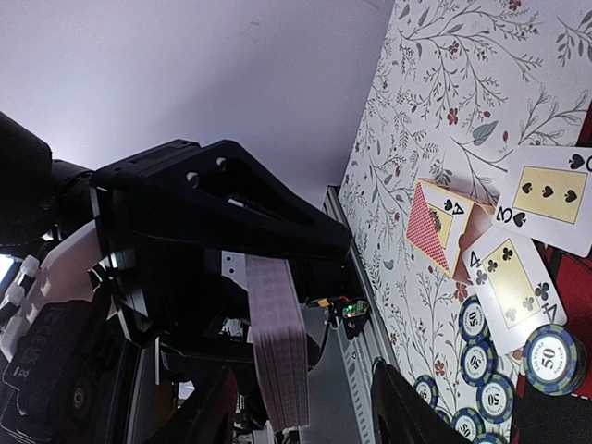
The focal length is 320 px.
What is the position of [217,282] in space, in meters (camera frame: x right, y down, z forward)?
(-0.047, 0.037, 0.179)

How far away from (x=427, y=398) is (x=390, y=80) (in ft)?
1.30

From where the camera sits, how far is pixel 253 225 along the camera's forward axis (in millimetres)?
105

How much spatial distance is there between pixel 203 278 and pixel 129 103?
48.3 centimetres

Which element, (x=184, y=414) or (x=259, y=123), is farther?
(x=259, y=123)

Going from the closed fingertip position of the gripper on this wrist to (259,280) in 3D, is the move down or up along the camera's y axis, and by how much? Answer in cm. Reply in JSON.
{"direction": "up", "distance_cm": 3.3}

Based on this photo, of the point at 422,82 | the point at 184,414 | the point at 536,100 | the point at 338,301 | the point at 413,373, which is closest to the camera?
the point at 184,414

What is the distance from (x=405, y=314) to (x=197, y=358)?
253mm

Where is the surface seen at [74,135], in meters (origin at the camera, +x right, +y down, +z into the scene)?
(-0.451, -0.171, 0.512)

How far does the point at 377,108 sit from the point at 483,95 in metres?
0.23

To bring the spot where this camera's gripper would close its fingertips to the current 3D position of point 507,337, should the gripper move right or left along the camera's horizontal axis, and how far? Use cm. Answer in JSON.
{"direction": "right", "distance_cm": 14.5}

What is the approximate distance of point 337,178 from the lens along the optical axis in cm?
65.3

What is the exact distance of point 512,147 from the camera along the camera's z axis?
7.65 inches

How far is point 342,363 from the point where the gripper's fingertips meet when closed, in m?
0.42

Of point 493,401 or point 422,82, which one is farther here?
point 422,82

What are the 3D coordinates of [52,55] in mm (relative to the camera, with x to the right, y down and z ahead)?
(-454, -305, 404)

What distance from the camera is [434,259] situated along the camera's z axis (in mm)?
256

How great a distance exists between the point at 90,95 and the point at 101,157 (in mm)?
134

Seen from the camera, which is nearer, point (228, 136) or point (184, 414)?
point (184, 414)

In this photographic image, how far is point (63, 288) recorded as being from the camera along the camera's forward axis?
98 millimetres

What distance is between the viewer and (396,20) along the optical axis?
38.2 cm

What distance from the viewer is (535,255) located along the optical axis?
0.536ft

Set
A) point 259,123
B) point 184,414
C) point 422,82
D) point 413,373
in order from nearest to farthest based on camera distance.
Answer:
point 184,414 < point 413,373 < point 422,82 < point 259,123

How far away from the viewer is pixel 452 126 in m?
0.27

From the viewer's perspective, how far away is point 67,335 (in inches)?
3.04

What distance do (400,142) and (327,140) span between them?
0.808ft

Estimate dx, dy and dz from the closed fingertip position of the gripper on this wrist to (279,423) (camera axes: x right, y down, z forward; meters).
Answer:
(-0.008, 0.020, 0.003)
